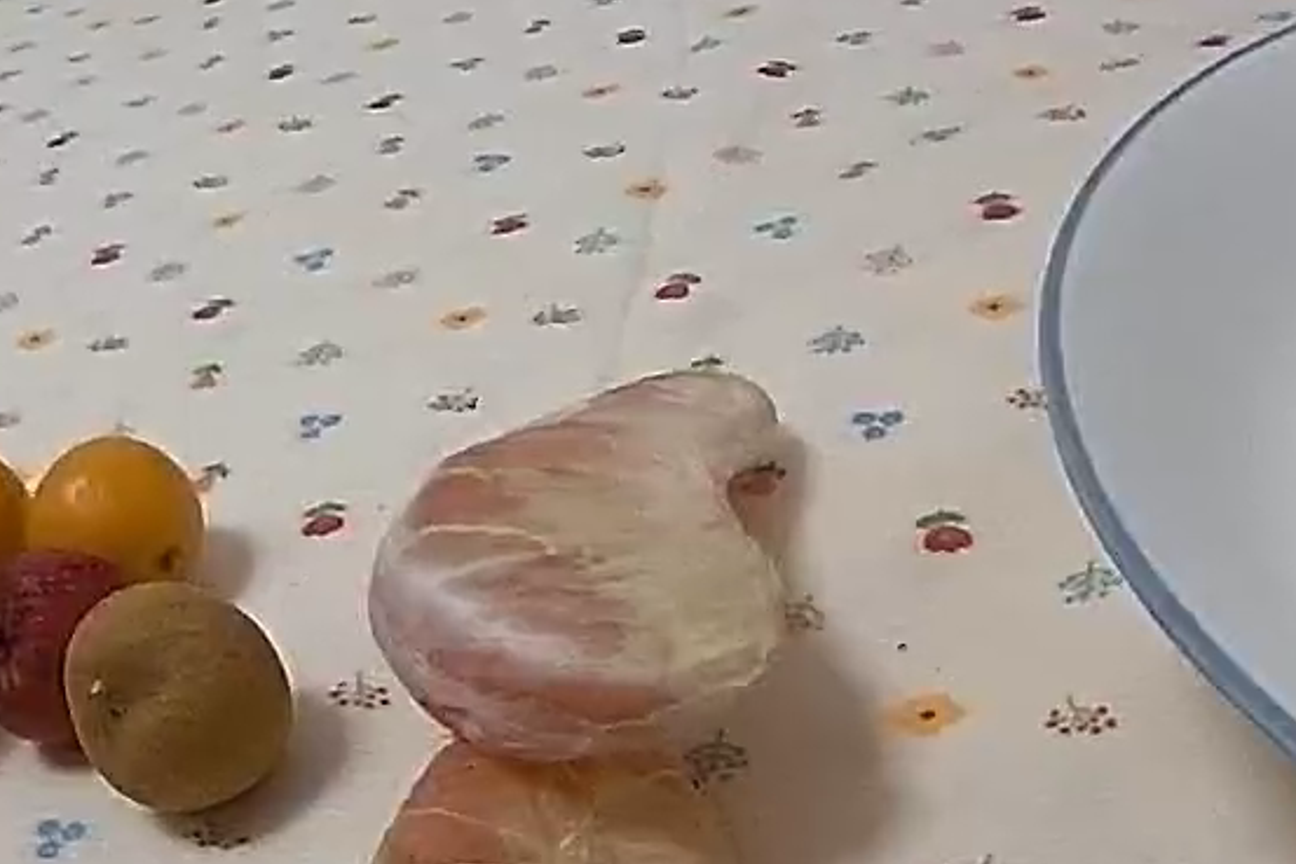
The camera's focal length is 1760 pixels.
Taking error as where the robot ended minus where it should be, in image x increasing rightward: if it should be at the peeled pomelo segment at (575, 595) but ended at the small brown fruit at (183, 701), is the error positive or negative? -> negative
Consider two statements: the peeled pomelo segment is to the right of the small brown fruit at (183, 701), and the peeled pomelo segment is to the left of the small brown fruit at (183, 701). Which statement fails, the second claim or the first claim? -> the second claim
